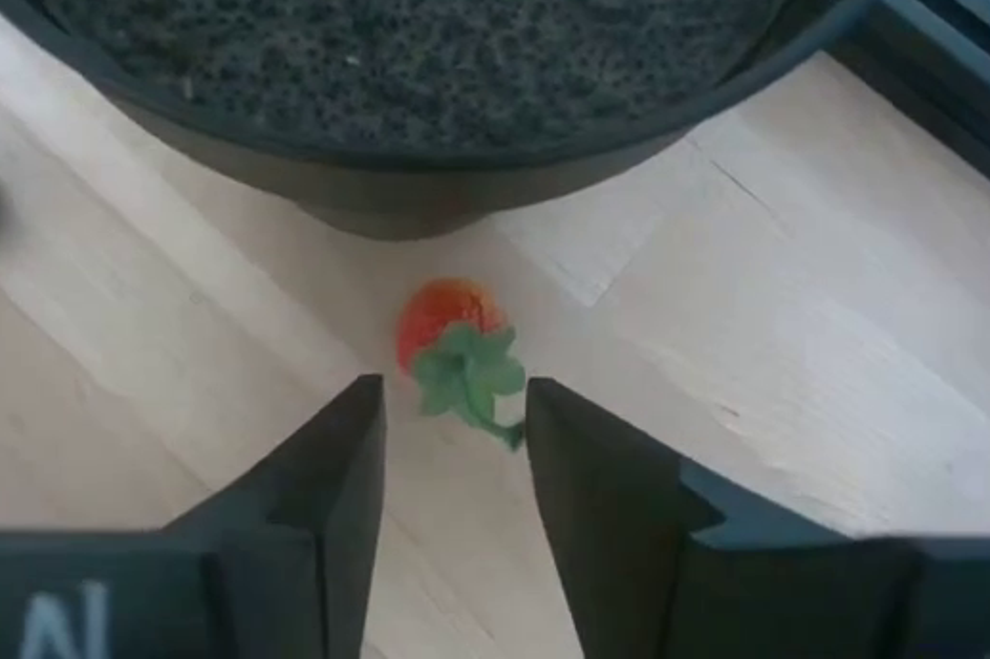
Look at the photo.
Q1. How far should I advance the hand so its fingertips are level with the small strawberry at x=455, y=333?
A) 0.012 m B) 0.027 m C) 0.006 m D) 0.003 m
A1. B

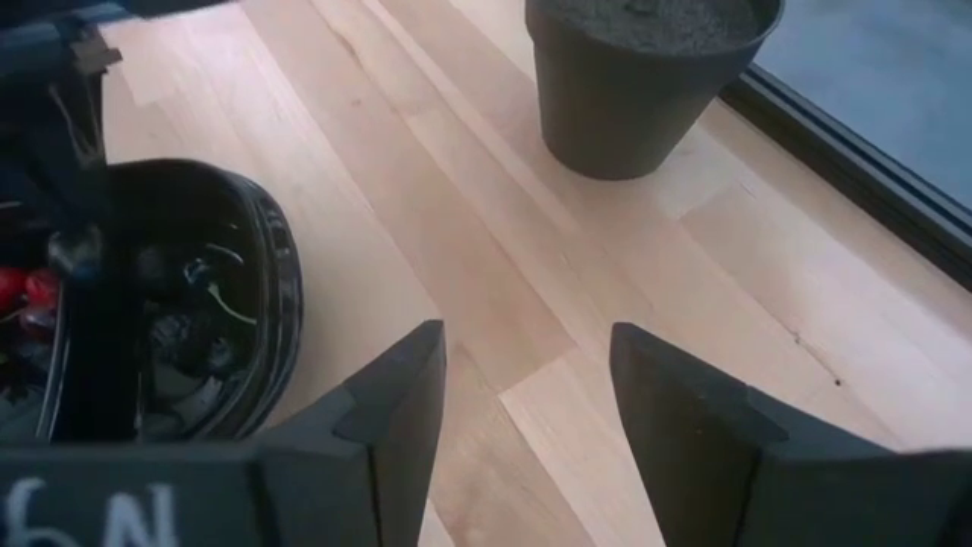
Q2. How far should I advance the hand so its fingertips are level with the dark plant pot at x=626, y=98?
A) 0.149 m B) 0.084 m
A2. A

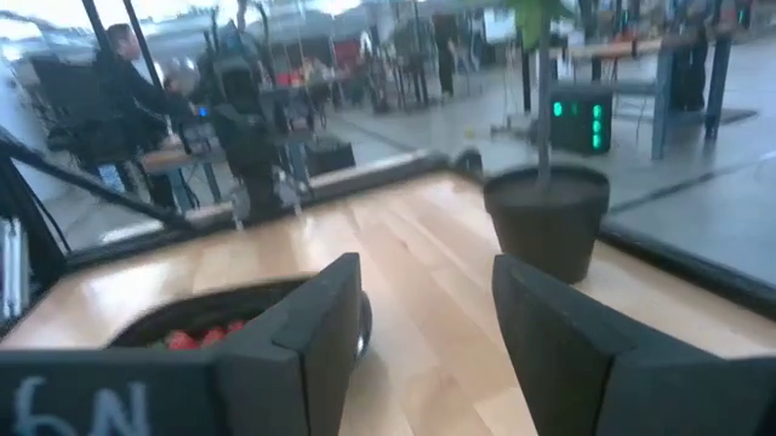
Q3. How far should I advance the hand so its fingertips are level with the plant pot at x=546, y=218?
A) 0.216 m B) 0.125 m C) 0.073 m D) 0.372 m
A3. A

